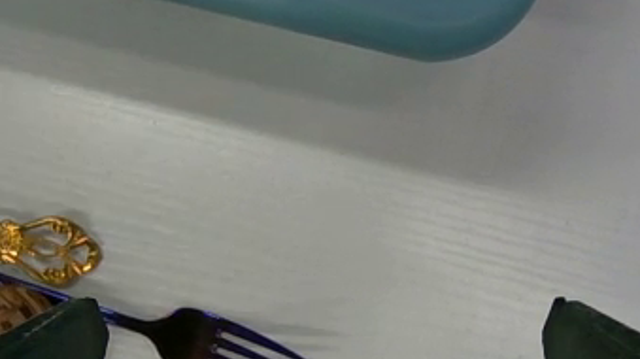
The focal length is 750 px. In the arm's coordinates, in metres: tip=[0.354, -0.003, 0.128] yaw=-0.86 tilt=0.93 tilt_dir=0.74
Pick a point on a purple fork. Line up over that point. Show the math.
Purple fork: pixel (216, 344)
Where the gripper would land: (337, 295)
Gap right in the picture ≈ -0.045 m
Gap up in the picture ≈ -0.018 m
Picture right, in the arm's axes = (cos(yaw), sin(yaw)) = (cos(-0.86), sin(-0.86)) = (0.652, -0.758)
Picture up, in the arm's axes = (-sin(yaw), cos(yaw)) = (0.758, 0.652)
Move = gap right × picture right + gap up × picture up = -0.045 × (0.652, -0.758) + (-0.018) × (0.758, 0.652) = (-0.043, 0.022) m
Target = tip + move = (0.354, -0.003) + (-0.043, 0.022) = (0.311, 0.019) m
Length of the move = √((-0.043)² + 0.022²) = 0.048 m
Lined up before the move (within 0.02 m)? 0.048 ≥ 0.02, so no
